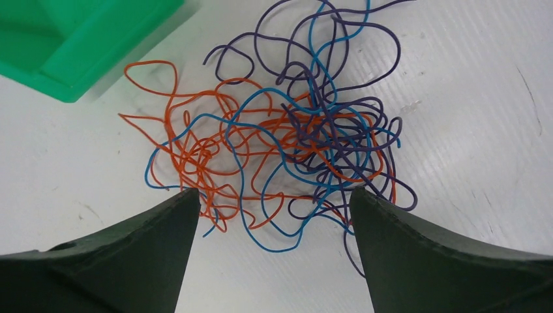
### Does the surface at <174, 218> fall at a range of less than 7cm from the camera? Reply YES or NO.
NO

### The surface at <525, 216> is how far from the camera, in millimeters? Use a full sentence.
The surface at <525, 216> sits 194mm from the camera.

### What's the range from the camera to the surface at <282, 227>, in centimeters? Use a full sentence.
The surface at <282, 227> appears at a camera distance of 23.3cm.

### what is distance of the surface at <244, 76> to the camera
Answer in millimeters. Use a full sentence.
The surface at <244, 76> lies at roughly 209mm from the camera.

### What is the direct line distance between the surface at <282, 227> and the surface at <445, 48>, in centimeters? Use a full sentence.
The distance separating the surface at <282, 227> and the surface at <445, 48> is roughly 17.5cm.

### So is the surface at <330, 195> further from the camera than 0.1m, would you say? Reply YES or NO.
YES

